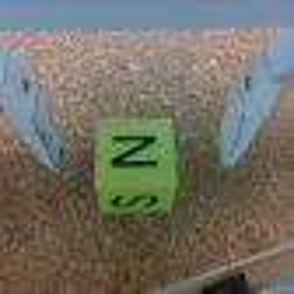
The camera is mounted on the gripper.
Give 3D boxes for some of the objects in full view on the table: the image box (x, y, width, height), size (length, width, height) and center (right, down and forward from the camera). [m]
1. green letter cube: [94, 119, 84, 95], [0.035, 0.034, 0.035], [-0.006, 0.011, 0.175] m

